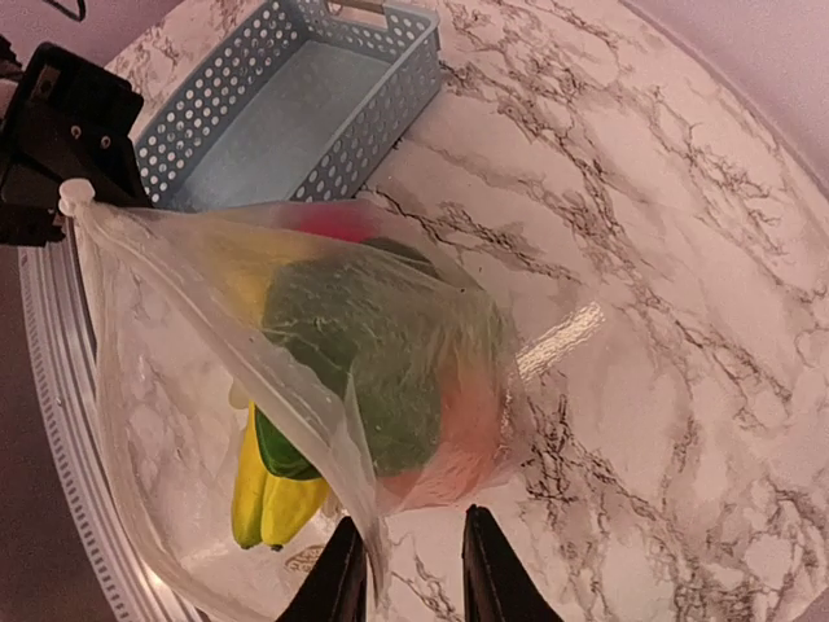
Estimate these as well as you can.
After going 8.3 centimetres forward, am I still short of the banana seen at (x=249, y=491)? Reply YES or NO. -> NO
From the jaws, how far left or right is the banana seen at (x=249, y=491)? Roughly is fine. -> 3 inches to the left
